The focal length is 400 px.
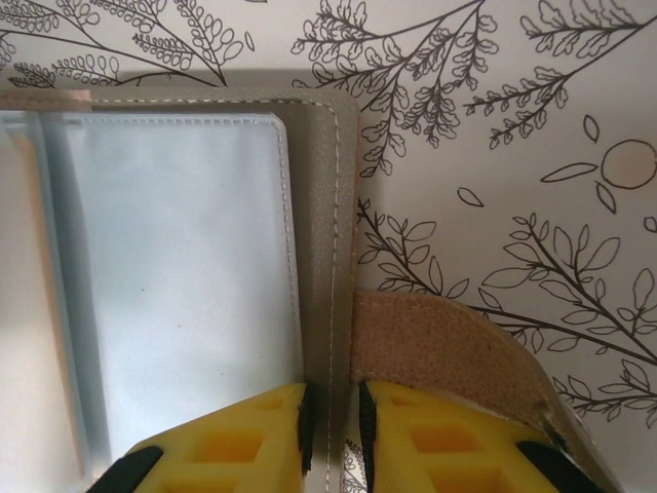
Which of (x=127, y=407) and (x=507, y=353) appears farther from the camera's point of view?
(x=127, y=407)

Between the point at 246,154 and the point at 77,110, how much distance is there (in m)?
0.043

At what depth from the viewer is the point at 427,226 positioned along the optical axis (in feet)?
0.268

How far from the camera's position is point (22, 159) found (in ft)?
0.298

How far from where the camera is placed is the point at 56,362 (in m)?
0.104

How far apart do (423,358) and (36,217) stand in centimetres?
9.6

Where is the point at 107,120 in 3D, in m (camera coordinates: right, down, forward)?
(-0.049, -0.027, 0.087)

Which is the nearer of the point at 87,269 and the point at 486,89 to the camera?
the point at 486,89

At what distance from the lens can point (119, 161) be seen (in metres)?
0.087

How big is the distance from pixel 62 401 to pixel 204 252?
0.064m

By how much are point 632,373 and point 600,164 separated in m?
0.042

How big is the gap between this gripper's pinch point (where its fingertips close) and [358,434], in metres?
0.011

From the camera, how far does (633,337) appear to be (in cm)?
7.7

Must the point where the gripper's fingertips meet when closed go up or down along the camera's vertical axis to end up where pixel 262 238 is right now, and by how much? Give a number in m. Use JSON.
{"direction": "up", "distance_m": 0.037}

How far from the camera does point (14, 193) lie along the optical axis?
0.093 meters

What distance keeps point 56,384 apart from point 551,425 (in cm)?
12.1

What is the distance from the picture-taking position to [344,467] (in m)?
0.097

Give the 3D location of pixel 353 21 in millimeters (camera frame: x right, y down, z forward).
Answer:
(4, -43, 76)

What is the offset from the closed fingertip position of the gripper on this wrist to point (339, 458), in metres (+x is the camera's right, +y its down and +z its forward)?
(0.001, 0.015, 0.002)

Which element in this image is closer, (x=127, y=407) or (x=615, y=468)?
(x=615, y=468)

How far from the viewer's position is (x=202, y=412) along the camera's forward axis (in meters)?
0.100

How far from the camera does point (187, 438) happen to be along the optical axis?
0.065 m

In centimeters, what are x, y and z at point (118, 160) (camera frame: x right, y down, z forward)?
(-4.7, -1.9, 8.7)

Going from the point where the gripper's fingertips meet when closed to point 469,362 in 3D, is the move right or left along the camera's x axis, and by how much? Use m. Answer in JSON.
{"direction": "right", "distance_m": 0.028}

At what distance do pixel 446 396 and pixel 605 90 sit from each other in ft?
0.219
